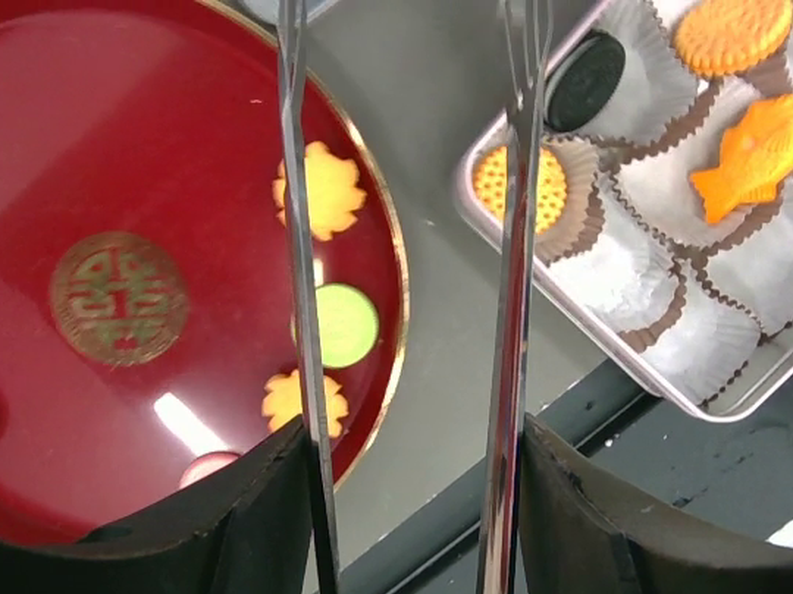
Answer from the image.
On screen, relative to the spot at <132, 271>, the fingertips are lower.
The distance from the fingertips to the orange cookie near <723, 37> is 246 mm.
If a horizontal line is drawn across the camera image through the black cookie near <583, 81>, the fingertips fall below it.
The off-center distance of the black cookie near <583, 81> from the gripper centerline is 77 mm right.
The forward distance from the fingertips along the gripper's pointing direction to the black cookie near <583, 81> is 185 mm.
